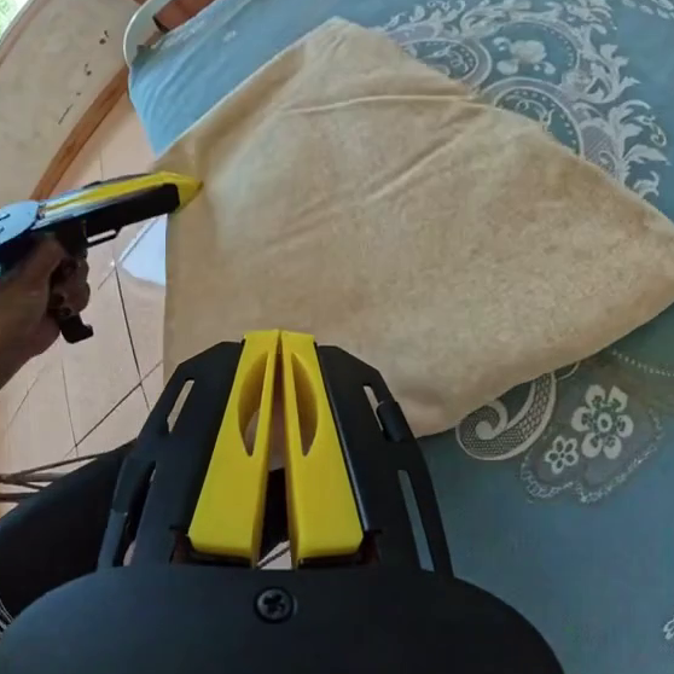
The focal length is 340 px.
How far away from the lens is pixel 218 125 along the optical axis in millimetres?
359

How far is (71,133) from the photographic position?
2481 millimetres

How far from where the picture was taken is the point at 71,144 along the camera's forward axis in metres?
2.574

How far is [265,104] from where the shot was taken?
1.143 feet

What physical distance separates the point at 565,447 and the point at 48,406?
286.6 cm

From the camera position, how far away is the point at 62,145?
8.266 feet

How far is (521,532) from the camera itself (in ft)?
0.622

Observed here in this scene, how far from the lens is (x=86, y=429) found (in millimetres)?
1630

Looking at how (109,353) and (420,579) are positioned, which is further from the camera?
(109,353)

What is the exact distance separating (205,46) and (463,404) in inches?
31.02

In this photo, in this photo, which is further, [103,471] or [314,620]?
[103,471]

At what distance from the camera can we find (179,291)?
326 millimetres

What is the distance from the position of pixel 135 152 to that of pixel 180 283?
2540 millimetres

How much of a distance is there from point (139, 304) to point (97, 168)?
1.886m

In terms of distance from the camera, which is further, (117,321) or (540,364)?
(117,321)

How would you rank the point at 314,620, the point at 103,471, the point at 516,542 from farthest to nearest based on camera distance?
the point at 103,471 > the point at 516,542 > the point at 314,620

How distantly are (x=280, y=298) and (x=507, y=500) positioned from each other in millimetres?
234

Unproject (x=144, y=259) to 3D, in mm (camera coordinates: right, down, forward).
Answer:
(-1045, -443, 1647)

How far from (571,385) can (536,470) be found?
5.9 centimetres

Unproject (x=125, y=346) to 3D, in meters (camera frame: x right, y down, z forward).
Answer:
(-1.118, 0.041, 1.574)

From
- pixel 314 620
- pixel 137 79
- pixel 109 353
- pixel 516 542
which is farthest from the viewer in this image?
pixel 109 353

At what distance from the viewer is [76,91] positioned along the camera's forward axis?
2.185 metres

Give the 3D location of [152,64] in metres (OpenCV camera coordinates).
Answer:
(-0.413, -0.679, 0.594)
